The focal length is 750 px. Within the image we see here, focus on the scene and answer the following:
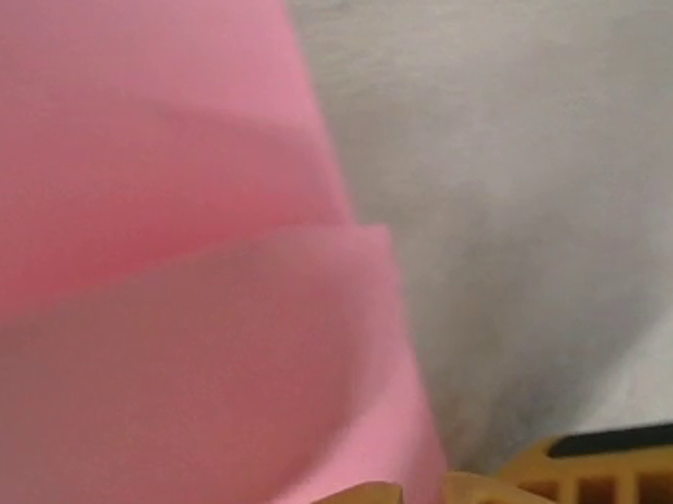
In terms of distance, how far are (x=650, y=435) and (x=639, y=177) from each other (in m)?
0.058

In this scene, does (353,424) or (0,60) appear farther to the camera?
(353,424)

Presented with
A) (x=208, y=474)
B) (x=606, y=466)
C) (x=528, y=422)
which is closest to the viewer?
(x=208, y=474)

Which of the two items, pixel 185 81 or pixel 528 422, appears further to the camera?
pixel 528 422

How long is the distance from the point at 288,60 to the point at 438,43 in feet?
0.087

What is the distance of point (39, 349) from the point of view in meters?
0.083

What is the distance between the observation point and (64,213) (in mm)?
79

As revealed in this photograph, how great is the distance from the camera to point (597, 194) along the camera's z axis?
152 millimetres

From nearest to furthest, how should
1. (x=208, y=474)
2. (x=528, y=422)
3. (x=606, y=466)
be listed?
(x=208, y=474)
(x=606, y=466)
(x=528, y=422)

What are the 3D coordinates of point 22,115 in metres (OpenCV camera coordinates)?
(-0.030, -0.013, 0.073)

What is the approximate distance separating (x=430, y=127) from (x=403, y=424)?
0.053 metres

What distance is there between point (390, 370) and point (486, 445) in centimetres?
4.3

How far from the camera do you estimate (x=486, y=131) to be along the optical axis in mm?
120

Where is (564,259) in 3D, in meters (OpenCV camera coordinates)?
(0.047, 0.002, 0.151)

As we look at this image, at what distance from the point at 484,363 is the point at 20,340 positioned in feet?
0.291

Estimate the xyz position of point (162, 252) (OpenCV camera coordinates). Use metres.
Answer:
(-0.020, 0.000, 0.089)

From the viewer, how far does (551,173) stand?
0.137 meters

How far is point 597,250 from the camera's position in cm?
16.0

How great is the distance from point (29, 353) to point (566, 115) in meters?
0.098

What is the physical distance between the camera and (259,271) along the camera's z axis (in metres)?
0.099

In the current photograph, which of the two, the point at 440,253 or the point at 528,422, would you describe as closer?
the point at 440,253

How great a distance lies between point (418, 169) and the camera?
113mm

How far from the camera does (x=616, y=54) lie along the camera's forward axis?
0.138m
